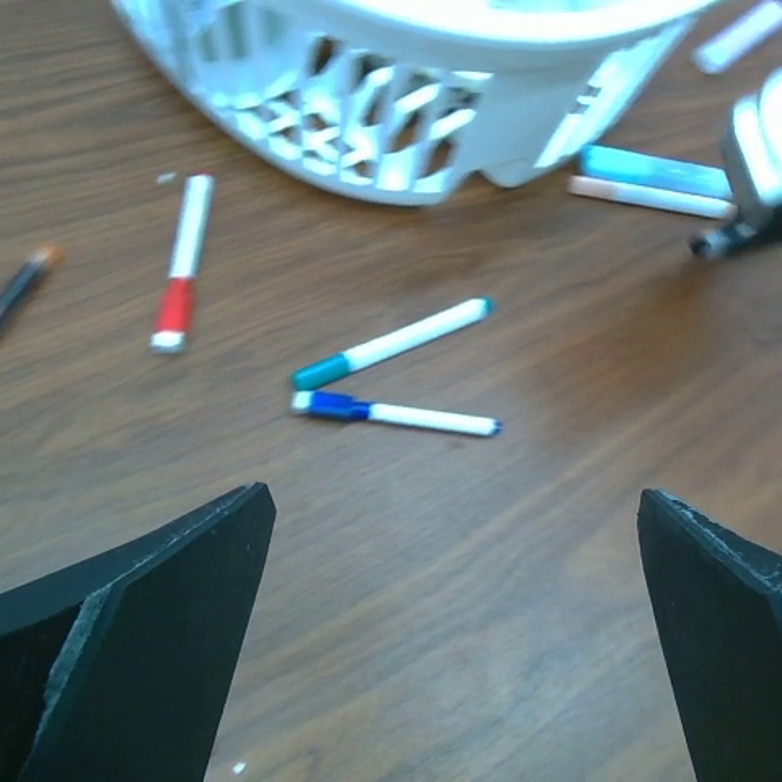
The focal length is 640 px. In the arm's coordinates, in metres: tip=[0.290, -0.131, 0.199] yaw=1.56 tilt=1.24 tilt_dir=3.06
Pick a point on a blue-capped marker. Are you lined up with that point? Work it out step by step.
Blue-capped marker: pixel (308, 403)
Spot straight below the gripper: (380, 583)
Gap right in the picture ≈ -0.043 m
Gap up in the picture ≈ 0.087 m
Picture right, in the arm's axes = (cos(yaw), sin(yaw)) = (cos(1.56), sin(1.56)) = (0.011, 1.000)
Picture up, in the arm's axes = (-sin(yaw), cos(yaw)) = (-1.000, 0.011)
Move = gap right × picture right + gap up × picture up = -0.043 × (0.011, 1.000) + 0.087 × (-1.000, 0.011) = (-0.087, -0.042) m
New position = tip + move = (0.290, -0.131) + (-0.087, -0.042) = (0.203, -0.173) m
Length of the move = √((-0.087)² + (-0.042)²) = 0.097 m
Lined up (within 0.02 m)? 0.097 ≥ 0.02, so no
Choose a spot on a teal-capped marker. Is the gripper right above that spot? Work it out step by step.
Teal-capped marker: pixel (388, 346)
Spot straight below the gripper: (380, 583)
Gap right in the picture ≈ -0.004 m
Gap up in the picture ≈ 0.125 m
Picture right, in the arm's axes = (cos(yaw), sin(yaw)) = (cos(1.56), sin(1.56)) = (0.011, 1.000)
Picture up, in the arm's axes = (-sin(yaw), cos(yaw)) = (-1.000, 0.011)
Move = gap right × picture right + gap up × picture up = -0.004 × (0.011, 1.000) + 0.125 × (-1.000, 0.011) = (-0.125, -0.003) m
New position = tip + move = (0.290, -0.131) + (-0.125, -0.003) = (0.165, -0.134) m
Length of the move = √((-0.125)² + (-0.003)²) = 0.125 m
Lined up (within 0.02 m)? 0.125 ≥ 0.02, so no
